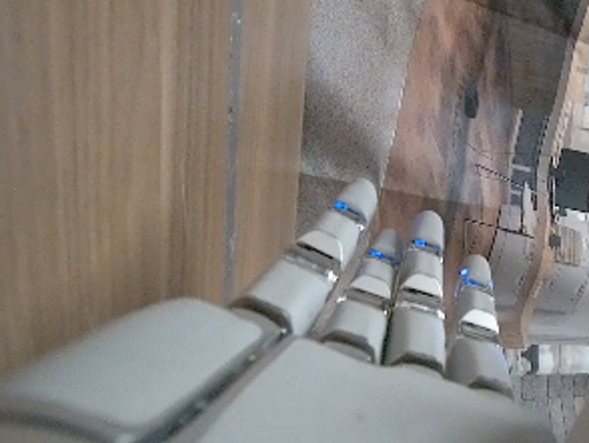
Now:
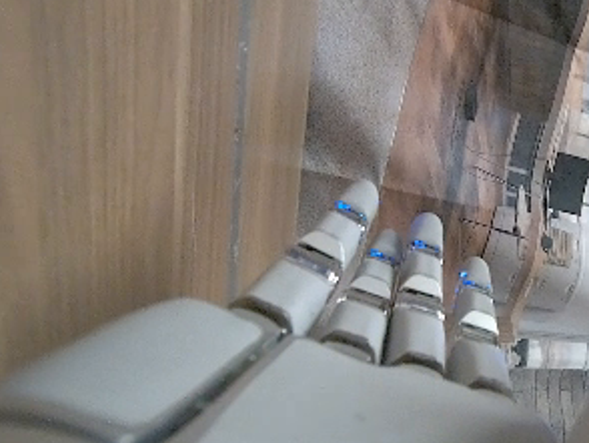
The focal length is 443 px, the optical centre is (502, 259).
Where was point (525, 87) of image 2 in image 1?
[527, 81]
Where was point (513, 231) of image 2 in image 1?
[520, 230]
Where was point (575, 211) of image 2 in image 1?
[583, 208]
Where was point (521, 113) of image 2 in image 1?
[523, 108]
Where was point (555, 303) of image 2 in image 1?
[566, 305]
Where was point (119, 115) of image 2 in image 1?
[91, 52]
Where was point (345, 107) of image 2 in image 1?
[342, 107]
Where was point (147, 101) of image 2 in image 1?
[126, 46]
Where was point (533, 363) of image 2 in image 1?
[545, 369]
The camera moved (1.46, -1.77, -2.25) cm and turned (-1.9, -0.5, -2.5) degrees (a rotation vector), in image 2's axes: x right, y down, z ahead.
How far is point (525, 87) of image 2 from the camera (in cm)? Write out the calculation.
Match in image 1: (527, 81)
Lens distortion: small, but non-square pixels can throw off triangulation
Depth ≈ 57.9 cm
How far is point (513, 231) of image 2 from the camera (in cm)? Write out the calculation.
Match in image 1: (520, 230)
Lens distortion: small
Corrected for the turn = (520, 230) rotated by (1.9, 0.5, 2.5) degrees = (525, 216)
Shift in y = 216 - 231 = -15 px
Pixels from centre = 216 - 259 = -43 px
Depth = (focal length · move down - pixels from centre · move ahead) / shift = (443 · (-1.77) - (-43) · (-2.25)) / (-15) = (-784.11 - 96.75) / (-15) = -880.86 / (-15) = 58.7 cm
